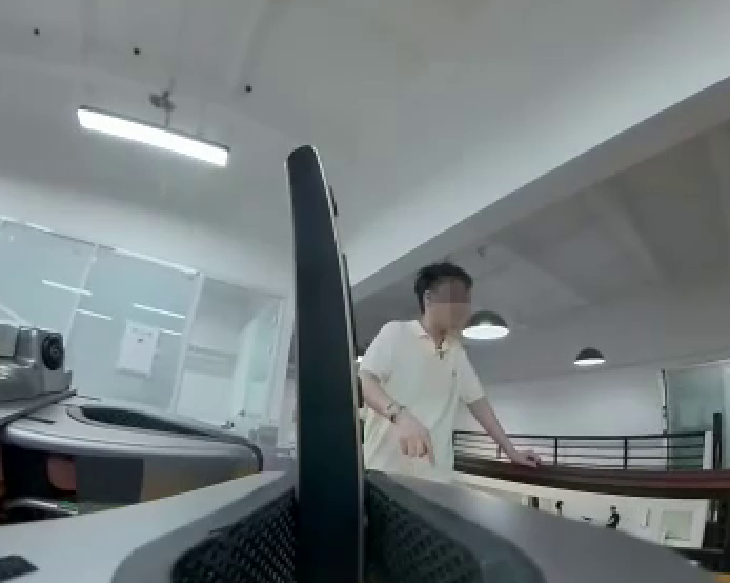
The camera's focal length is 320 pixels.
Q1. If you measured from the camera, would the spot at pixel (503, 102) or the remote control at pixel (325, 449) be closer? Use a full sentence.
A1. Looking at the spot at pixel (503, 102) and the remote control at pixel (325, 449), the camera sits closer to the remote control at pixel (325, 449).

Q2. If you measured from the camera, would the spot at pixel (548, 375) or the spot at pixel (400, 335) be closer? Use a full sentence.
A2. Looking at the spot at pixel (548, 375) and the spot at pixel (400, 335), the camera sits closer to the spot at pixel (400, 335).

Q3. If you measured from the camera, would the spot at pixel (493, 190) or the spot at pixel (247, 99) be closer? Use a full sentence.
A3. Looking at the spot at pixel (493, 190) and the spot at pixel (247, 99), the camera sits closer to the spot at pixel (493, 190).

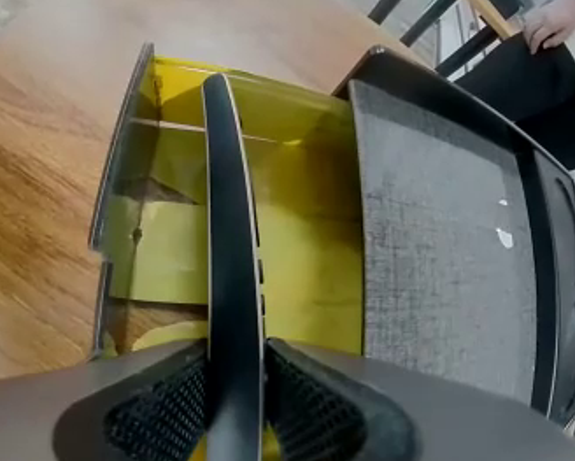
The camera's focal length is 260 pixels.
Q4. If you measured from the camera, would the spot at pixel (114, 93) or the spot at pixel (255, 69) be closer? Use a full sentence.
A4. Looking at the spot at pixel (114, 93) and the spot at pixel (255, 69), the camera sits closer to the spot at pixel (114, 93).

Q5. If you measured from the camera, would the spot at pixel (135, 14) or the spot at pixel (58, 181) be closer? Use a full sentence.
A5. Looking at the spot at pixel (135, 14) and the spot at pixel (58, 181), the camera sits closer to the spot at pixel (58, 181).

